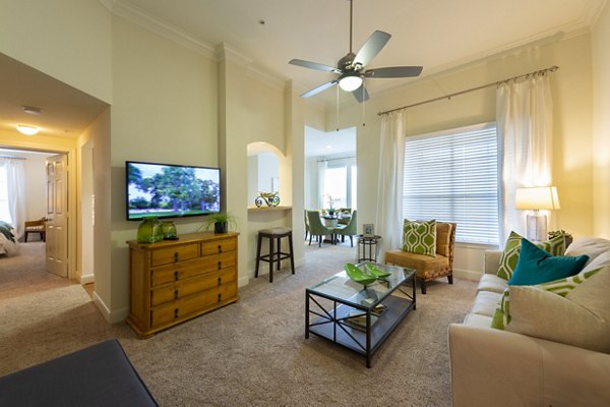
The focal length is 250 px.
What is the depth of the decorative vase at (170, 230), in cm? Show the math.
Opposite edges: (169, 220), (169, 239)
Real size ~ 19.5 cm
Size in pixels = 239 - 220 = 19 px
Distance = focal length * real size / size in pixels = 250 * 19.5 / 19 = 256.6 cm
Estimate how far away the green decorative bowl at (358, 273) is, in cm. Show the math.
Opposite edges: (344, 264), (373, 282)
Real size ~ 30.8 cm
Size in pixels = sqrt((373 - 344)**2 + (282 - 264)**2) = 34 px
Distance = focal length * real size / size in pixels = 250 * 30.8 / 34 = 226.5 cm
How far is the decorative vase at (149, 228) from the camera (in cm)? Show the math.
Opposite edges: (149, 216), (149, 243)
Real size ~ 25.6 cm
Size in pixels = 243 - 216 = 27 px
Distance = focal length * real size / size in pixels = 250 * 25.6 / 27 = 237.0 cm
